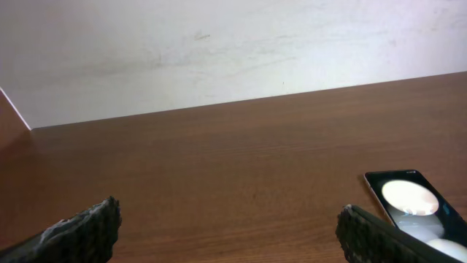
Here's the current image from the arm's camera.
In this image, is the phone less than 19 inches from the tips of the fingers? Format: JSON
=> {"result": true}
